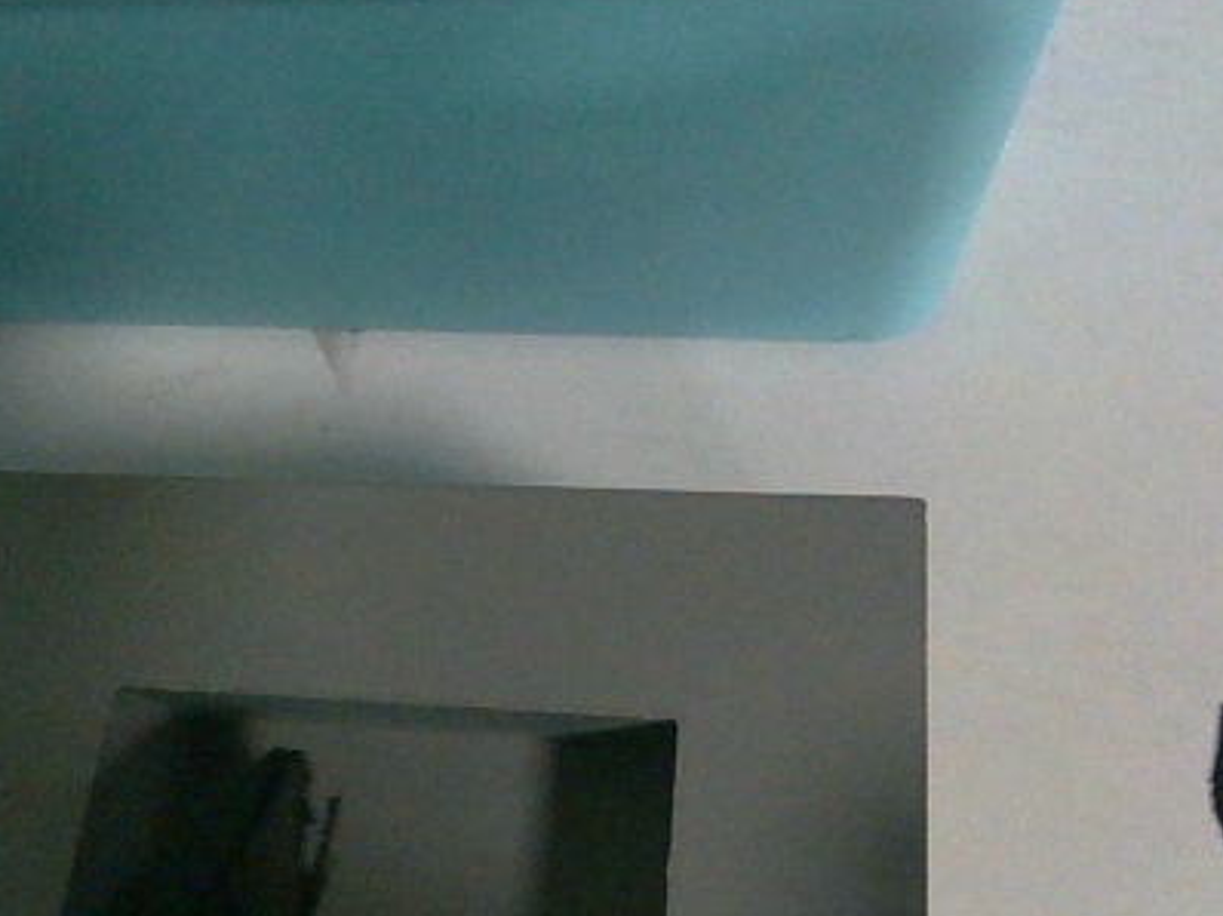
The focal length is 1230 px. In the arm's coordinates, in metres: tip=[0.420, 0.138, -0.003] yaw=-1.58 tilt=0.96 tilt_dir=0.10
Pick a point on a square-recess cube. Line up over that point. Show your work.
Square-recess cube: pixel (797, 659)
Going straight down, the gripper lands at: (710, 762)
Offset right in the picture ≈ 0.008 m
Offset up in the picture ≈ 0.008 m
Picture right, in the arm's axes = (cos(yaw), sin(yaw)) = (cos(-1.58), sin(-1.58)) = (-0.009, -1.000)
Picture up, in the arm's axes = (-sin(yaw), cos(yaw)) = (1.000, -0.009)
Move = offset right × picture right + offset up × picture up = 0.008 × (-0.009, -1.000) + 0.008 × (1.000, -0.009) = (0.008, -0.008) m
Goal = tip + move = (0.420, 0.138) + (0.008, -0.008) = (0.428, 0.130) m
Distance to move = √(0.008² + (-0.008)²) = 0.011 m
Lined up already (within 0.02 m)? 0.011 < 0.02, so yes
